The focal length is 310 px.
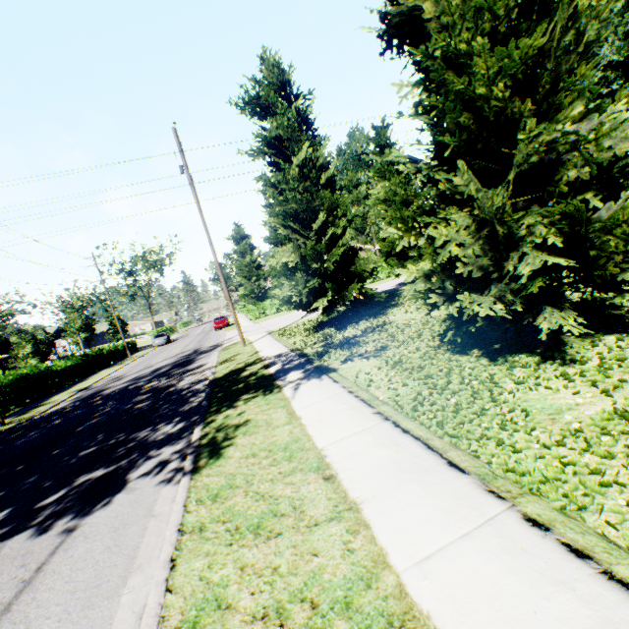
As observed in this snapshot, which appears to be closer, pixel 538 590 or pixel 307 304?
pixel 538 590

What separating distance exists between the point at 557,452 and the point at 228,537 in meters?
3.57

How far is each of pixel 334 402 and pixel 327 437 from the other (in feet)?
4.26

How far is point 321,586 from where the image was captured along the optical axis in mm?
2535

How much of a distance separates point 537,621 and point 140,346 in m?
62.1

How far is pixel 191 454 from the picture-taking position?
5.70 metres

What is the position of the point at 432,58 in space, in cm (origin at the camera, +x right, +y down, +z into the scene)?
(184, -398, 489)

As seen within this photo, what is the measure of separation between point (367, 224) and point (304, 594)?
7874 cm

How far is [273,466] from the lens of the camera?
14.8ft

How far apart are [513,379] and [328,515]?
372 centimetres

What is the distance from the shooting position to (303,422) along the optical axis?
5.67 m

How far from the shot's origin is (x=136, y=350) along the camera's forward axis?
145 ft

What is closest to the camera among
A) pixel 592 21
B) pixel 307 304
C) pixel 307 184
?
pixel 592 21

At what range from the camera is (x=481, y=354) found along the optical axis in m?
6.53

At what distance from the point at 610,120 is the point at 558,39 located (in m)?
1.40

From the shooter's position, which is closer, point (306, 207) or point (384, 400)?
point (384, 400)

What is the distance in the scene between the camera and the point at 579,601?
76.9 inches

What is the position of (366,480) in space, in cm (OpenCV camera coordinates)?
(60, 192, 364)

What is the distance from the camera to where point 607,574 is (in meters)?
2.05

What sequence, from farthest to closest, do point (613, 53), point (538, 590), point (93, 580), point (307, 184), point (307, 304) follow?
point (613, 53)
point (307, 304)
point (307, 184)
point (93, 580)
point (538, 590)

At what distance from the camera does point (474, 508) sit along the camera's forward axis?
2.84m

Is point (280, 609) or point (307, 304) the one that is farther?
point (307, 304)

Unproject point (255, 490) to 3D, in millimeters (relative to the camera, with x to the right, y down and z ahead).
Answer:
(-767, 2274, 4055)
